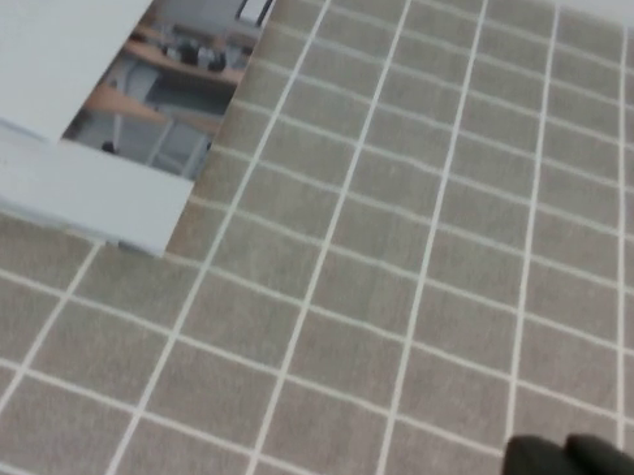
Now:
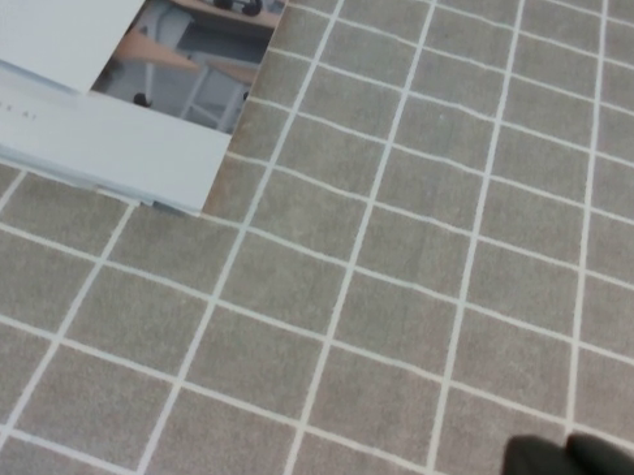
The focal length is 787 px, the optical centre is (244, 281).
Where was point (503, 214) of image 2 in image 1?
[448, 259]
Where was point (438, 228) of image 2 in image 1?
[387, 271]
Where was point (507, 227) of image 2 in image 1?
[452, 271]
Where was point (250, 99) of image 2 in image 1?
[213, 148]
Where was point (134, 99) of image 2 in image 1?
[102, 147]
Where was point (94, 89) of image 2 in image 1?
[64, 137]
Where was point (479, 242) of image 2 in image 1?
[426, 285]
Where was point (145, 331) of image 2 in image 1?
[107, 363]
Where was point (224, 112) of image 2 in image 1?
[188, 160]
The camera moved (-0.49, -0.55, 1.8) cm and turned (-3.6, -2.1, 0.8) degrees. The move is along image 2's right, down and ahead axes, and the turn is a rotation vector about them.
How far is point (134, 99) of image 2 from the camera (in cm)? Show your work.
In image 1: (102, 147)
Lens distortion: small
Without the rotation = (102, 147) rotated by (3.6, 2.1, -0.8) degrees = (128, 98)
Disparity in x = 128 - 134 = -6 px, too small to triangulate
Estimated depth ≈ 35.2 cm
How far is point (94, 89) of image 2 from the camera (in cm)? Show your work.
In image 1: (64, 137)
Lens distortion: small
Without the rotation = (64, 137) rotated by (3.6, 2.1, -0.8) degrees = (90, 89)
Disparity in x = 90 - 94 = -4 px, too small to triangulate
Estimated depth ≈ 35.0 cm
